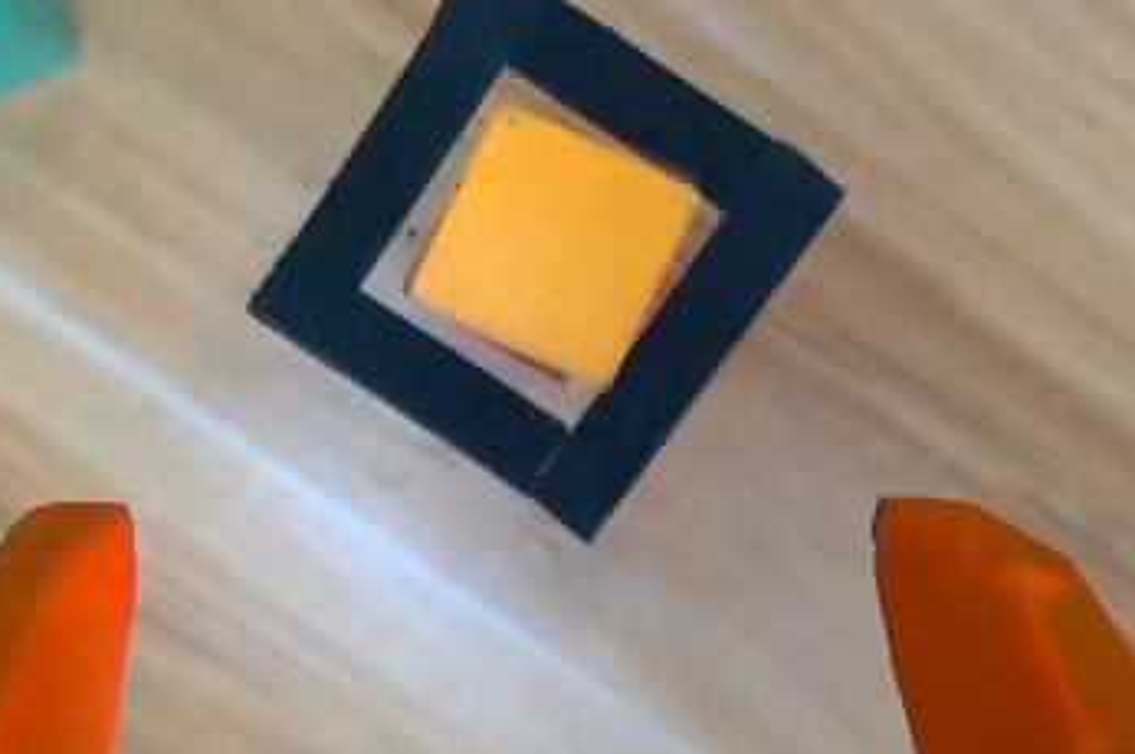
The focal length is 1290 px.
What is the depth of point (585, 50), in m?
0.30
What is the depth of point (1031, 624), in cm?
11.3
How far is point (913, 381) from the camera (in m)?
0.30
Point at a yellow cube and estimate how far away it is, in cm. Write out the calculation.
Location: (562, 234)
Edges: (505, 350), (608, 144)
Size in pixels = √((608 - 505)² + (350 - 144)²) = 230 px
Physical size ≈ 4.0 cm
Depth = focal length · physical size / size in pixels = 1290 · 4.0 / 230 = 22.4 cm
